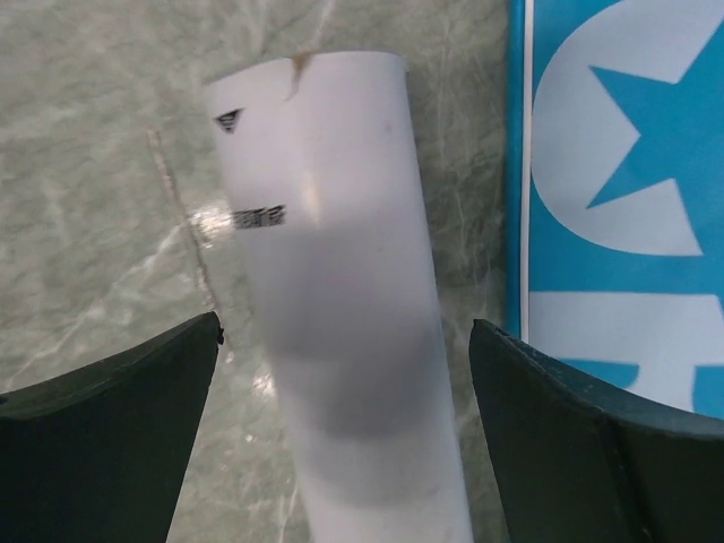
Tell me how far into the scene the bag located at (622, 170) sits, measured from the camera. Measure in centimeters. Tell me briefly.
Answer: 15.8 centimeters from the camera.
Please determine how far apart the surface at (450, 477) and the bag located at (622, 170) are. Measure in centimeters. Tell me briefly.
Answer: approx 12.6 centimeters
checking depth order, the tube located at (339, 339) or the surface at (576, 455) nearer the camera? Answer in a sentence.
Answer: It's the surface at (576, 455).
